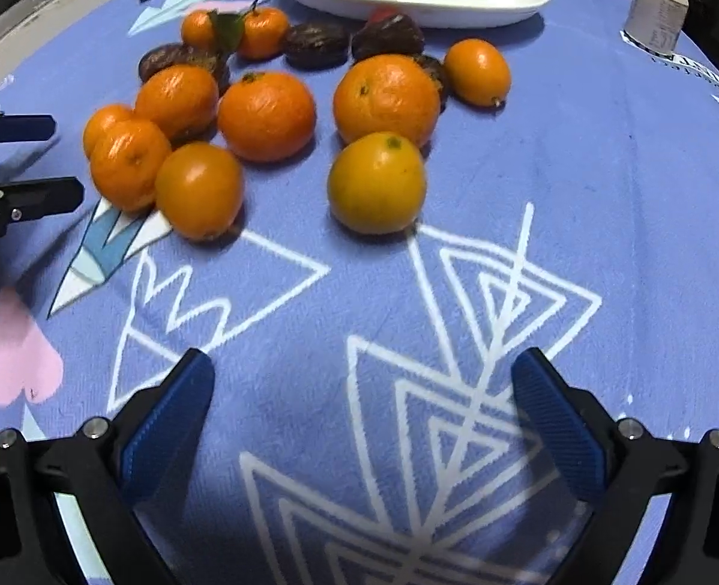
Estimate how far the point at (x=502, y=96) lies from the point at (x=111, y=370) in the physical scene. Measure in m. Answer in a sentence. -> Taking depth into account, the point at (x=111, y=370) and the point at (x=502, y=96) are 0.221 m apart.
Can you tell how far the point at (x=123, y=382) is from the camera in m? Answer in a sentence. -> The point at (x=123, y=382) has a depth from the camera of 0.112 m.
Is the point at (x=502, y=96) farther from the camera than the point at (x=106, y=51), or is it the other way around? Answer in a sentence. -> Checking the point at (x=502, y=96) against the point at (x=106, y=51), the farther from the camera turns out to be the point at (x=106, y=51).
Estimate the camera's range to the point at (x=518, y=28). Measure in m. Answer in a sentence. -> The distance between the lens and the point at (x=518, y=28) is 0.227 m.
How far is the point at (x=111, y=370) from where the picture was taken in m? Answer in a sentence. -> The distance between the lens and the point at (x=111, y=370) is 0.114 m.
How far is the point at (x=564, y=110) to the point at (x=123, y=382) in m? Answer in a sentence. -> The distance separating the point at (x=564, y=110) and the point at (x=123, y=382) is roughly 0.257 m.
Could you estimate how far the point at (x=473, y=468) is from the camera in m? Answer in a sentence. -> The point at (x=473, y=468) is at a depth of 0.098 m.
